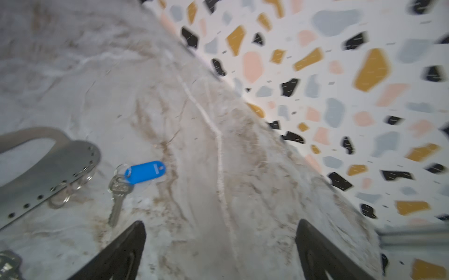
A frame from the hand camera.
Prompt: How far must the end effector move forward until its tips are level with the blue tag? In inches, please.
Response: 4.1 inches

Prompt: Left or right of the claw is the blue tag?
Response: left

